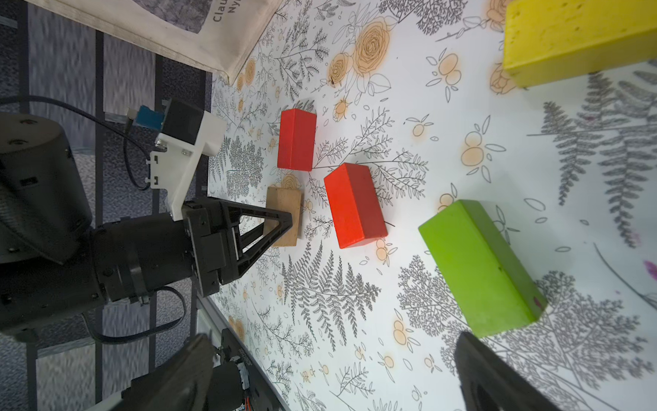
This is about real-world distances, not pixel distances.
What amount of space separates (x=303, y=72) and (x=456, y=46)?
0.180 metres

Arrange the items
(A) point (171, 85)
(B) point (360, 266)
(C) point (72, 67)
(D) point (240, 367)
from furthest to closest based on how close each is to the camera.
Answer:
(A) point (171, 85)
(C) point (72, 67)
(D) point (240, 367)
(B) point (360, 266)

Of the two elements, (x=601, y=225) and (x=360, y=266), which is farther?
(x=360, y=266)

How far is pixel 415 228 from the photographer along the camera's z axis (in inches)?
7.30

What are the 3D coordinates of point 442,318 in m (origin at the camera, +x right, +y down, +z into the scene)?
(0.077, 0.071, 0.170)

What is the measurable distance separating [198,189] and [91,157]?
193mm

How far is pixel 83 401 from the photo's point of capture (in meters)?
0.516

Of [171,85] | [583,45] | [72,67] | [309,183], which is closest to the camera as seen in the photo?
[583,45]

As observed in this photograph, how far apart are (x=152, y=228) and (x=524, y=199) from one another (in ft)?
0.834

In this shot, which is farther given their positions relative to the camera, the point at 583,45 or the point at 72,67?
the point at 72,67

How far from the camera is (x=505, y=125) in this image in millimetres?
143

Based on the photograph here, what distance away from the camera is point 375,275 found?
0.213 m

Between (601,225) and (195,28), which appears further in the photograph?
(195,28)

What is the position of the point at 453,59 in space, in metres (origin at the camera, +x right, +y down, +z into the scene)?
(0.083, -0.091, 0.165)

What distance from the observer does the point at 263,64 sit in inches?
14.66

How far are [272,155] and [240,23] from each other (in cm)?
18.1

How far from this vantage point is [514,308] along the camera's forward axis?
0.115 meters

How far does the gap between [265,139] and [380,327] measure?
10.90 inches

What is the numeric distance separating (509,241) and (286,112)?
8.84 inches

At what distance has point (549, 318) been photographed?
0.420ft

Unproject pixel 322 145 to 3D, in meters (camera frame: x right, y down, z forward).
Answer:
(-0.006, -0.059, 0.267)

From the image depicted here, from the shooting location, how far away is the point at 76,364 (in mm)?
499

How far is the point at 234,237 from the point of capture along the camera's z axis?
22.0cm
